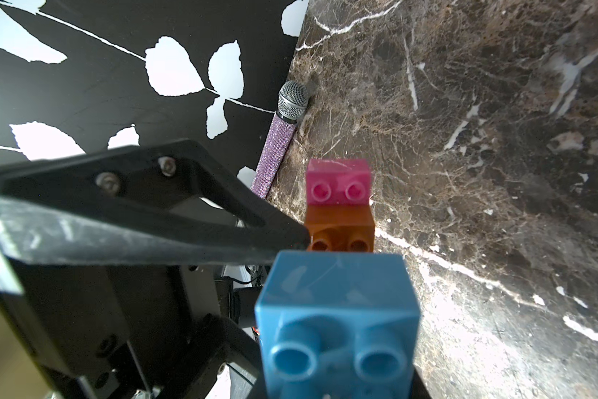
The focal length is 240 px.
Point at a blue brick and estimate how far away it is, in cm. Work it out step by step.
Location: (336, 308)
Opposite edges: (259, 332), (417, 332)
Apparent size = 417 - 259 = 158 px
Actual size ≈ 3.1 cm
Distance from the camera = focal length × actual size / apparent size = 240 × 3.1 / 158 = 4.7 cm
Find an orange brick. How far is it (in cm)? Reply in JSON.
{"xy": [339, 226], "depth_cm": 10.5}
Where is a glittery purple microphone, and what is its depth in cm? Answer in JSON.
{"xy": [293, 99], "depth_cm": 40.0}
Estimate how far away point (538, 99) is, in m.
0.166
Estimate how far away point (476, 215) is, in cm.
18.9
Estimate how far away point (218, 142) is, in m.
0.558
